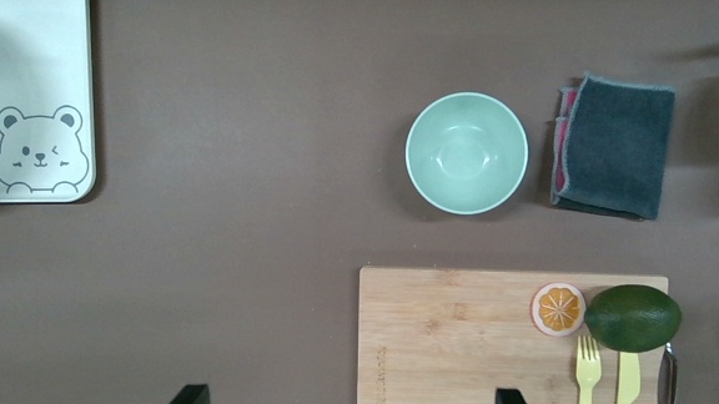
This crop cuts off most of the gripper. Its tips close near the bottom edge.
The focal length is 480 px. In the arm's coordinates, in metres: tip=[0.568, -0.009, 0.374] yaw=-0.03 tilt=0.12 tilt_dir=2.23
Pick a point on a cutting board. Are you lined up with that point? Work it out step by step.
Cutting board: pixel (448, 337)
Where the gripper would land: (401, 270)
Error right in the picture ≈ 0.050 m
Error up in the picture ≈ -0.073 m
Picture right, in the arm's axes = (cos(yaw), sin(yaw)) = (cos(-0.03), sin(-0.03)) = (1.000, -0.030)
Picture up, in the arm's axes = (-sin(yaw), cos(yaw)) = (0.030, 1.000)
Move = error right · picture right + error up · picture up = 0.050 · (1.000, -0.030) + (-0.073) · (0.030, 1.000) = (0.048, -0.074) m
Target = tip + move = (0.568, -0.009) + (0.048, -0.074) = (0.616, -0.083) m
Distance to move = √(0.048² + (-0.074)²) = 0.088 m
Lined up (within 0.02 m)? 0.088 ≥ 0.02, so no
